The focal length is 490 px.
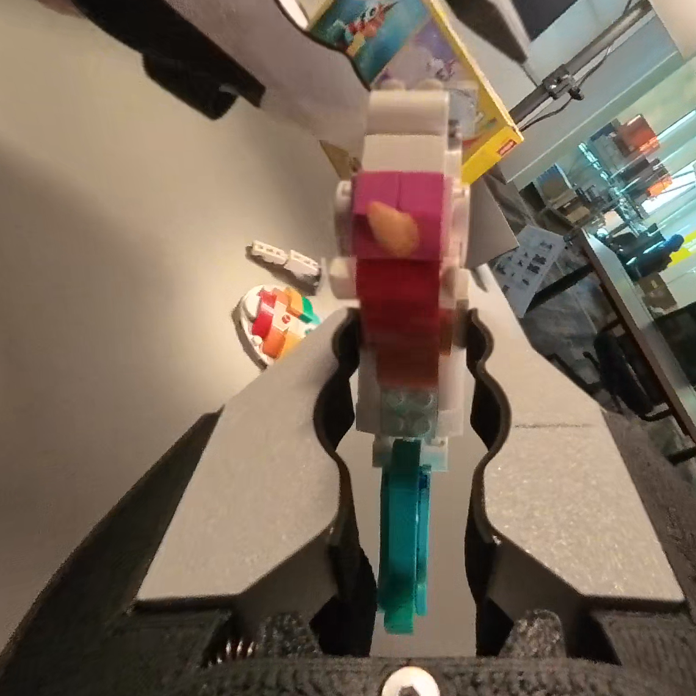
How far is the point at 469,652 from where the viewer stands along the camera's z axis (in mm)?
260

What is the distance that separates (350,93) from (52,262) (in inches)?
5.71

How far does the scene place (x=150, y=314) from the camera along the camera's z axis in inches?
9.38

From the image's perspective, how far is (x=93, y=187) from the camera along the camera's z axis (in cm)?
25.4

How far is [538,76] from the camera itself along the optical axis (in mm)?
4421

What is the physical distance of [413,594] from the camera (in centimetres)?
11.5

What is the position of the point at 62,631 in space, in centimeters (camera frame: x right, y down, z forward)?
(-3.4, 3.5, 6.5)

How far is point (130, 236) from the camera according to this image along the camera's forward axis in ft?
0.834

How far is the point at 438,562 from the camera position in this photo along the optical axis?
28.0cm

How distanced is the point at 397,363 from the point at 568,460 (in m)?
0.048

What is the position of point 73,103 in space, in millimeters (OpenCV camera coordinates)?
(-134, -123, 274)

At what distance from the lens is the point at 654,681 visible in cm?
4.9

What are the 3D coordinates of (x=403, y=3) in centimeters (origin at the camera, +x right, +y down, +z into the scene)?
(4.9, -27.0, 38.9)

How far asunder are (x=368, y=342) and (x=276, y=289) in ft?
0.627

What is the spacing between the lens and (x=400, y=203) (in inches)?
3.61
